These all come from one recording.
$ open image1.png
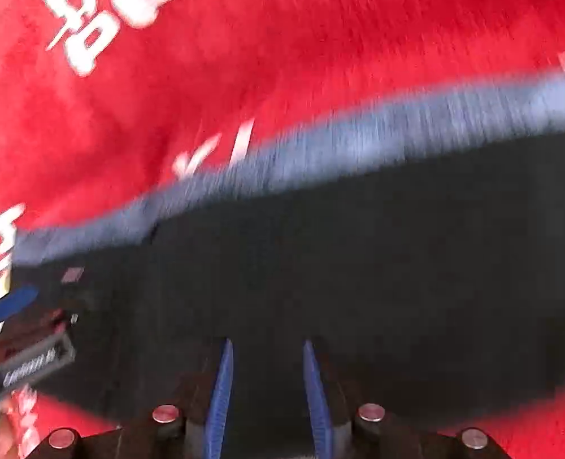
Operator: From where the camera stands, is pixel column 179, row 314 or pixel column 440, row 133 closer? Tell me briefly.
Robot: Going with pixel column 440, row 133.
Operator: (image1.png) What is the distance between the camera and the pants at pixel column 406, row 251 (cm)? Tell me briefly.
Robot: Around 16.8 cm.
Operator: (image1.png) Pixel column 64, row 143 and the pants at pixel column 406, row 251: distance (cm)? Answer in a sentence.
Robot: The distance is about 33.6 cm.
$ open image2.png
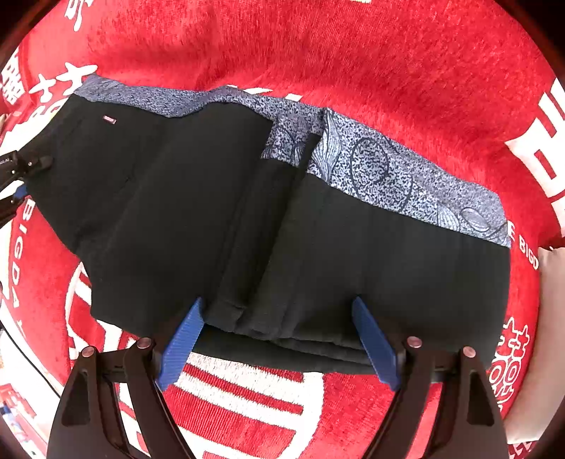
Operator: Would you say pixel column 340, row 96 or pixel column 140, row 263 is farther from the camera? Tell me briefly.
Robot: pixel column 340, row 96
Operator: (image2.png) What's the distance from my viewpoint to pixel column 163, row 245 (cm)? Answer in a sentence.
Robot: The camera is 12.3 cm from pixel column 163, row 245.
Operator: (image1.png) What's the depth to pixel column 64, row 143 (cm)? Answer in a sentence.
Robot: I'd estimate 30.4 cm.
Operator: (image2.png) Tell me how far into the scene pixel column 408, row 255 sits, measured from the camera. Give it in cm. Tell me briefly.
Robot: About 11.4 cm.
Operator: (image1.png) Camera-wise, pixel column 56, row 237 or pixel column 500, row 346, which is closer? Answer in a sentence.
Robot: Pixel column 500, row 346 is nearer the lens.
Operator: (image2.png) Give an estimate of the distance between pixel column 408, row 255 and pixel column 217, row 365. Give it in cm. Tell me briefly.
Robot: Estimated: 13.8 cm.
